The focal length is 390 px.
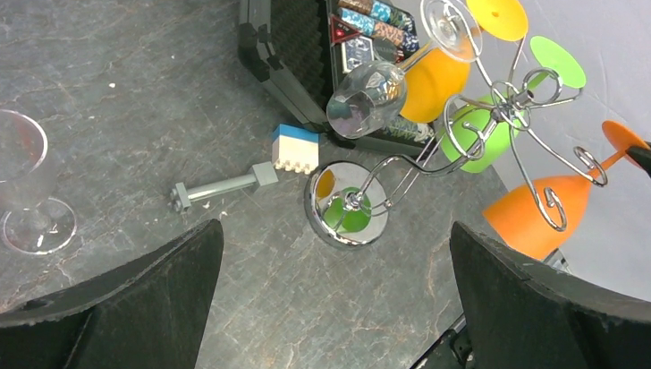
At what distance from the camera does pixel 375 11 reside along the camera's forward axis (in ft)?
2.41

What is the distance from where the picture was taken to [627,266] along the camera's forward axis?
74.4 centimetres

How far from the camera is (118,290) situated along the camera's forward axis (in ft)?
0.28

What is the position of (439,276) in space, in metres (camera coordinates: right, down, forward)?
(0.198, 0.159, 0.663)

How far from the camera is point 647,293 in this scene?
73.0 cm

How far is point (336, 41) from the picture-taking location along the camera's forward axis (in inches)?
26.14

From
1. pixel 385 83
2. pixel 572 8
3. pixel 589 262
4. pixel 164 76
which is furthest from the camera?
pixel 589 262

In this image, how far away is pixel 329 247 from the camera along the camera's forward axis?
586 millimetres

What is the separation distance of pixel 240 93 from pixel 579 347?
0.60 m

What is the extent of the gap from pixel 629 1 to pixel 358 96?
0.54m

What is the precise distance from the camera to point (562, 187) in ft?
1.29

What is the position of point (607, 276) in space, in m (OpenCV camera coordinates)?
(0.593, 0.193, 0.780)

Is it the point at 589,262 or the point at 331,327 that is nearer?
the point at 331,327

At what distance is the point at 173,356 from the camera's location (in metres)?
0.11

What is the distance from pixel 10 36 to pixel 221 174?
300mm

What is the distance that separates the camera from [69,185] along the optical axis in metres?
0.46

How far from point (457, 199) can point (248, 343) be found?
47.6 centimetres

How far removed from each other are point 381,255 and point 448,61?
323 millimetres

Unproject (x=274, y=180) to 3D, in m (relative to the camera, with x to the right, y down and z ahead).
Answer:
(-0.071, -0.006, 0.546)

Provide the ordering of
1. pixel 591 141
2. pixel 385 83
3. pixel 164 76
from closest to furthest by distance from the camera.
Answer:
pixel 385 83, pixel 164 76, pixel 591 141

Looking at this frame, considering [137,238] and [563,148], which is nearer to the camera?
[137,238]

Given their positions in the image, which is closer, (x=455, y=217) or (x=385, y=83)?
(x=385, y=83)

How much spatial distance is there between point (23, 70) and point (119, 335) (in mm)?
540
